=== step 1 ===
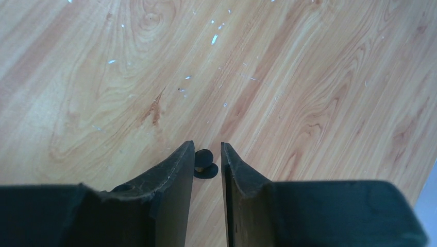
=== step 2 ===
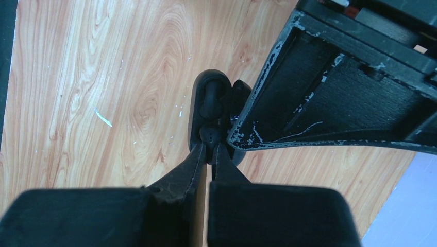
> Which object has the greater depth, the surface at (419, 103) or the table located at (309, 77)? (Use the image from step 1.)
My answer is the surface at (419, 103).
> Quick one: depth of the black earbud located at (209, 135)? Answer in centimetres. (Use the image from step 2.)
About 14.1 cm.
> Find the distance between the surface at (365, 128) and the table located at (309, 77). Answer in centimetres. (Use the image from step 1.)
roughly 13.4 cm
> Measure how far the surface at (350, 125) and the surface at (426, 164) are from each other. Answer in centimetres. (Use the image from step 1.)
About 25.8 cm apart.
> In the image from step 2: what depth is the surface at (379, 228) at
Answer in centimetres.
The depth is 48.8 cm.
